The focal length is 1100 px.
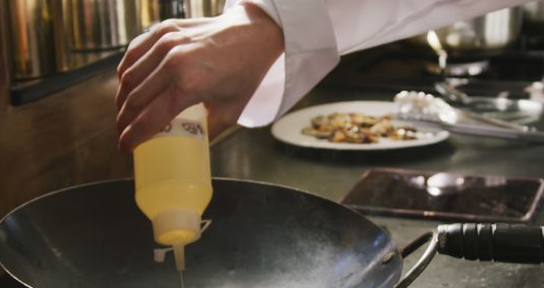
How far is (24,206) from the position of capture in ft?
3.44

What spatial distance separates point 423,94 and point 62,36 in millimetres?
841

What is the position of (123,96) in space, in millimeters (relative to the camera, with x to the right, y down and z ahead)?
(-133, -43, 1010)

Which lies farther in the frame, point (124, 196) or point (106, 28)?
point (106, 28)

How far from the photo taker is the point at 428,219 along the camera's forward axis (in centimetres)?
151

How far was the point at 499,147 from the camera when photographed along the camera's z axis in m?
1.86

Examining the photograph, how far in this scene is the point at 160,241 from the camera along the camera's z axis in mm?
983

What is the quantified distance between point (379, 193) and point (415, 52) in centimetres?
106

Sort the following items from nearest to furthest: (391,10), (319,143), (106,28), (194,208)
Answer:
1. (194,208)
2. (391,10)
3. (106,28)
4. (319,143)

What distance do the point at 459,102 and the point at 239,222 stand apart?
110 cm

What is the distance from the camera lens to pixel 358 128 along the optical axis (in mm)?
1899

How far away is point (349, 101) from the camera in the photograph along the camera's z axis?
7.20 ft

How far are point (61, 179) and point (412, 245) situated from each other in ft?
1.99

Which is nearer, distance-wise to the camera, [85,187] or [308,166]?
[85,187]

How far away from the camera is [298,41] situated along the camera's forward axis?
3.59ft

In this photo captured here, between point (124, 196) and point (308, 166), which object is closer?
point (124, 196)

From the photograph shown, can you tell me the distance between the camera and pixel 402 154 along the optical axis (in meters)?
1.82

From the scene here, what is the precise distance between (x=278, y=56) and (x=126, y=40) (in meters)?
0.54

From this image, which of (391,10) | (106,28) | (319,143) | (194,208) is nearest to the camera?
(194,208)

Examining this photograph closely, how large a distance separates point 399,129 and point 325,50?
0.80 m

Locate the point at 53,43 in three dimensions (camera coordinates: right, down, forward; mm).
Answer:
(-274, -126, 1423)

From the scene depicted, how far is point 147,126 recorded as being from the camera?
3.16ft

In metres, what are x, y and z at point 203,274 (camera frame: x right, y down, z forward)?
(-0.07, 0.13, 1.14)
